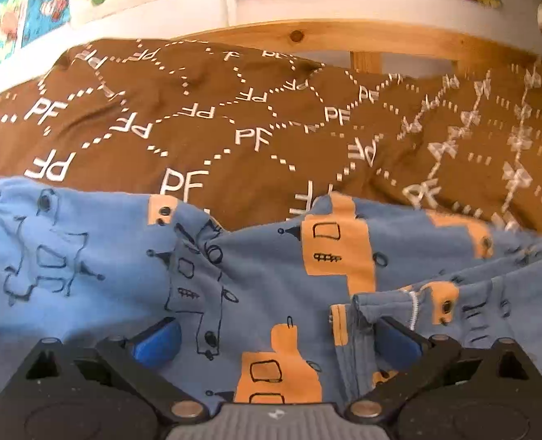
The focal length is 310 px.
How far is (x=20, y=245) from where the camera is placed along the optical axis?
0.418 feet

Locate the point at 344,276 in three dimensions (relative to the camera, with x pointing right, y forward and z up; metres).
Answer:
(0.044, 0.176, -0.033)

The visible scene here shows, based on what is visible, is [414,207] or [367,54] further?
[367,54]

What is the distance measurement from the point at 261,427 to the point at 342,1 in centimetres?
56.9

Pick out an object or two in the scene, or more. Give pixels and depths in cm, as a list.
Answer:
- wood bed rail (356, 42): 40.0 cm
- brown blanket (257, 125): 26.8 cm
- blue pants (274, 273): 17.9 cm

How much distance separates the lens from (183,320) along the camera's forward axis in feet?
0.48

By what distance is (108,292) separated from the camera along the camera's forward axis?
13.6 cm

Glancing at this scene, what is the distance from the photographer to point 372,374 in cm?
12.7

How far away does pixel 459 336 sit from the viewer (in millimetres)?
142

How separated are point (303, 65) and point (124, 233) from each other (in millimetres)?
326

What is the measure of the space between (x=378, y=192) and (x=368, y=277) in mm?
95

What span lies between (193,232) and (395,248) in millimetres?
125

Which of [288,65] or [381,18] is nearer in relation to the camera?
[288,65]

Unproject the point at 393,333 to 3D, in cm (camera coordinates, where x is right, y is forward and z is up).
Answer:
(4.9, 11.0, -4.5)

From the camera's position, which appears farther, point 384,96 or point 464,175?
point 384,96

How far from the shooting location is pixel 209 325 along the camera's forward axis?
151 mm

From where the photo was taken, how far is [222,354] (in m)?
0.14

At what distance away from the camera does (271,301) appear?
6.67 inches
